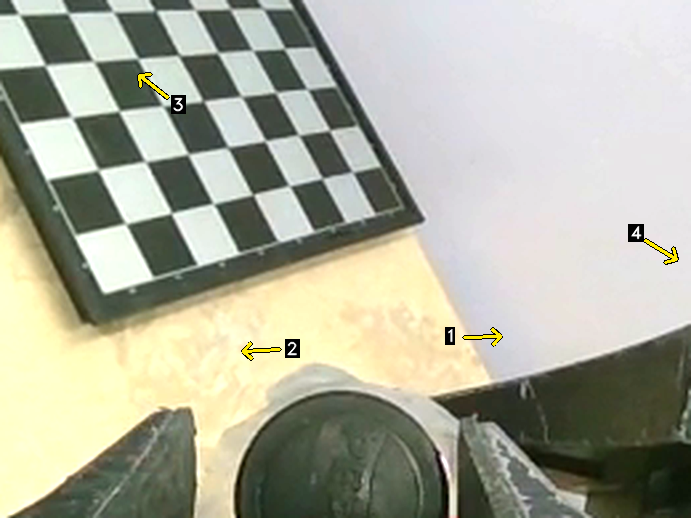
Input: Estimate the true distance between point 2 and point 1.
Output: I'd say 24.3 cm.
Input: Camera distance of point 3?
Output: The camera is 65.7 cm from point 3.
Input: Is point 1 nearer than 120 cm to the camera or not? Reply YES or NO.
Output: YES.
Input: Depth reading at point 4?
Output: Somewhere near 70.6 cm.
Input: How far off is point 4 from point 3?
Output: That's roughly 37.8 cm.
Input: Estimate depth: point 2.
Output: Somewhere near 63.5 cm.
